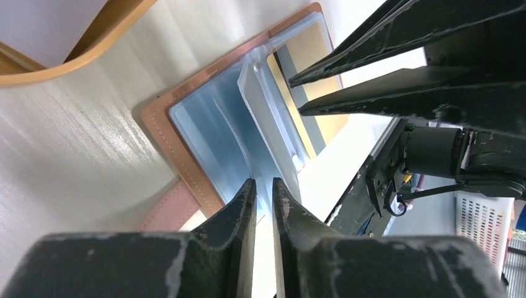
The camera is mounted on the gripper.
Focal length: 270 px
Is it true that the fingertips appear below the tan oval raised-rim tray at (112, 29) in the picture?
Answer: Yes.
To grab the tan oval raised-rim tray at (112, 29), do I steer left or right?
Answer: Left.
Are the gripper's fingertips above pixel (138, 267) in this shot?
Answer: Yes.
